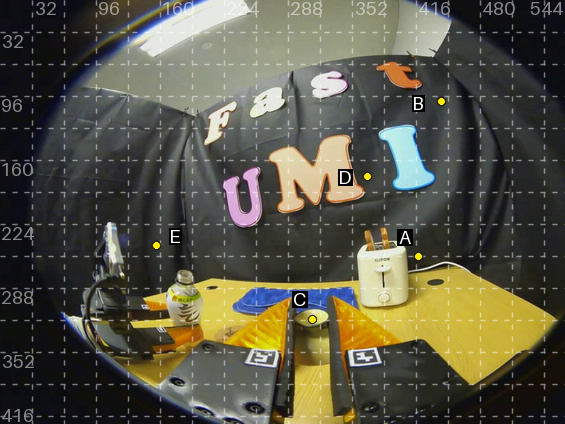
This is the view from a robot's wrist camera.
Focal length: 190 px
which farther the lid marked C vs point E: point E
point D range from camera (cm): 68.1
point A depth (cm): 53.3
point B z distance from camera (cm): 46.9
